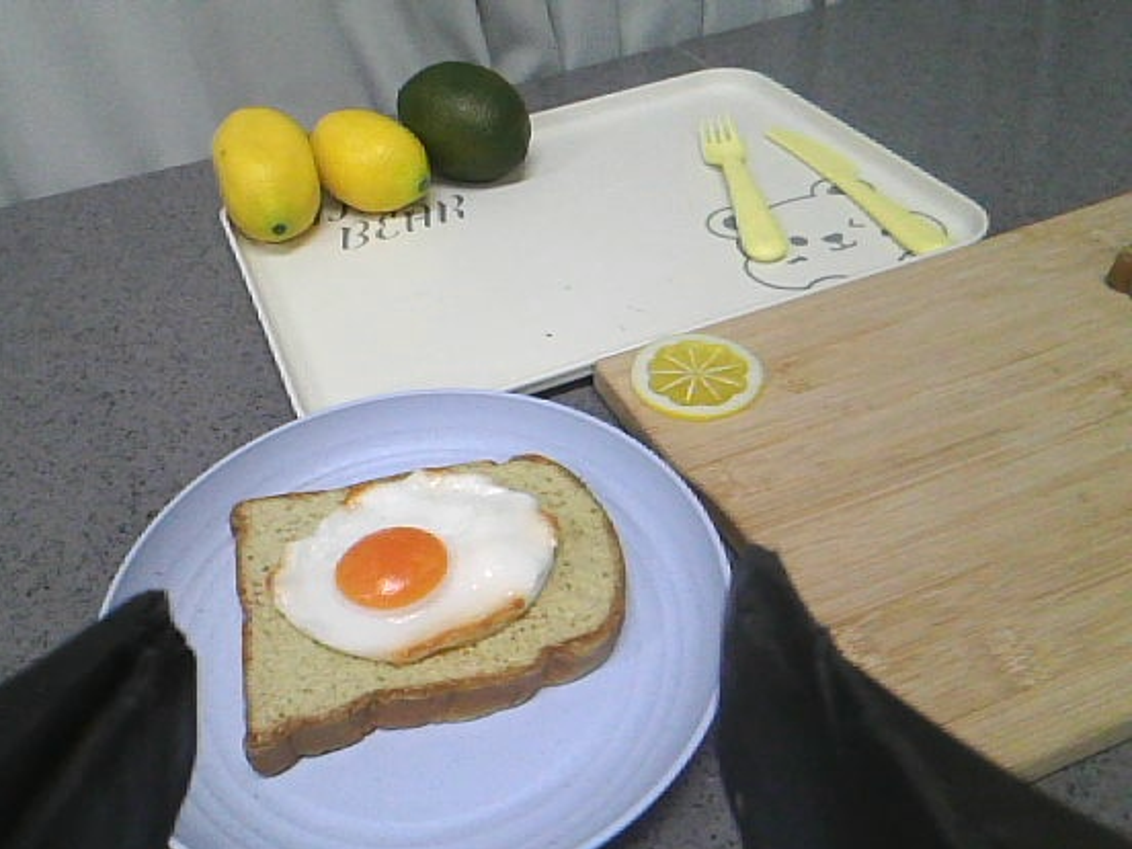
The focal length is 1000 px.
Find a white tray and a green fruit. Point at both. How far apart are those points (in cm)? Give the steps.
White tray: at (505, 286), depth ~ 54.9 cm
Green fruit: at (464, 111), depth ~ 59.7 cm
Difference in the image plane ~ 11.3 cm
Depth difference = 59.7 - 54.9 = 4.8 cm
Distance = sqrt(difference in the image plane**2 + depth difference**2) = sqrt(11.3**2 + 4.8**2) = 12.3 cm
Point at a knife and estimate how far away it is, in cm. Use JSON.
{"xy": [915, 230], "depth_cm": 53.8}
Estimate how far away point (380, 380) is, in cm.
49.8
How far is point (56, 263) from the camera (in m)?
0.621
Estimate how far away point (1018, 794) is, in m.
0.075
